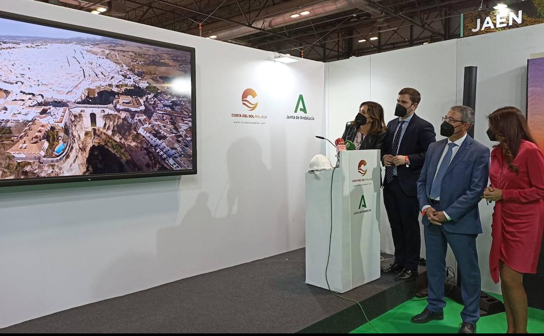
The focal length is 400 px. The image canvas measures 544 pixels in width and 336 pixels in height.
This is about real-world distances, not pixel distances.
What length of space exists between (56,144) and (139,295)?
1.40 metres

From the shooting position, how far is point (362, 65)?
4.84 metres

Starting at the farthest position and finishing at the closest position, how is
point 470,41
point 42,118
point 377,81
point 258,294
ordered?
point 377,81, point 470,41, point 258,294, point 42,118

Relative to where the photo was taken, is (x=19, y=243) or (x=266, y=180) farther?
(x=266, y=180)

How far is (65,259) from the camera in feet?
9.82

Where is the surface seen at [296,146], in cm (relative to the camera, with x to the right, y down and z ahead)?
(30, -26, 486)

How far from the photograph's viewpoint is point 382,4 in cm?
851

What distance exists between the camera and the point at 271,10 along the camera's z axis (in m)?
8.67

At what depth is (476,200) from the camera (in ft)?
8.93

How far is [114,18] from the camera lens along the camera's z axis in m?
3.21

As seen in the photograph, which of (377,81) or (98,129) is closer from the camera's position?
(98,129)

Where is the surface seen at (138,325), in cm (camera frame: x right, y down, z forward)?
(-91, 108, 271)

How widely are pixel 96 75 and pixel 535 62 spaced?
3.65m

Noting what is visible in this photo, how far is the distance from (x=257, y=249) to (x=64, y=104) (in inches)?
97.0

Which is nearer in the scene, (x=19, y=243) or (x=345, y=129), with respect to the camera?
(x=19, y=243)

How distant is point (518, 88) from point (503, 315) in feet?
6.59

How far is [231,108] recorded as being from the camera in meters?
4.10

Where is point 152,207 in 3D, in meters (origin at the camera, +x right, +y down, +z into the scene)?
(-1.06, 0.35, 3.51)

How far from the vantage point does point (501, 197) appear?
2.63 metres

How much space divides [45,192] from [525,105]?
406cm

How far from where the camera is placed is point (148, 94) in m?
3.31

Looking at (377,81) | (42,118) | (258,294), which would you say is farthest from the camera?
(377,81)

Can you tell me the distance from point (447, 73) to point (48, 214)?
3.93 metres
